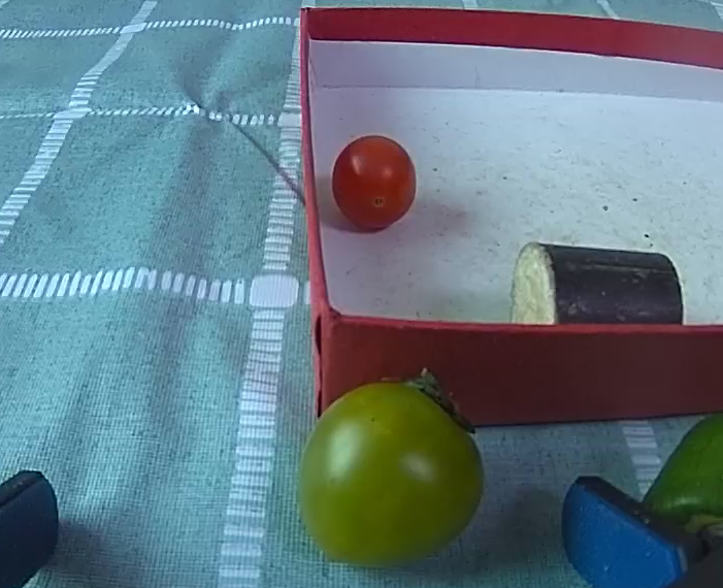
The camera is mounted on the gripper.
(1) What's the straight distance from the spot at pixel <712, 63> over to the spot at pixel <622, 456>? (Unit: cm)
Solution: 22.5 cm.
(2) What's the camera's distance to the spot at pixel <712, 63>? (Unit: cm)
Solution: 31.3 cm.
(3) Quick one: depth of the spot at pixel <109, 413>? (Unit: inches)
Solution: 6.6 in.
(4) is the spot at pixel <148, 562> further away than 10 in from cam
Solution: Nope.
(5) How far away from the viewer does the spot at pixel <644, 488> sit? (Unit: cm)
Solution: 16.3 cm.
